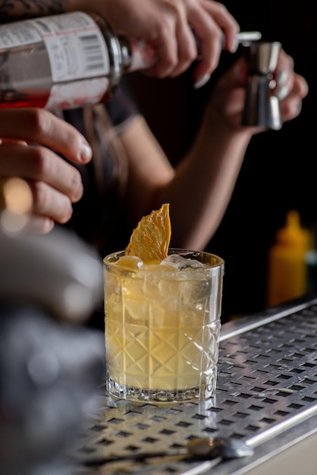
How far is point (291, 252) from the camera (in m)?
1.768
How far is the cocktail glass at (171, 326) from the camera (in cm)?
79.4
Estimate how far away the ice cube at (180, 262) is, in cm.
80.7
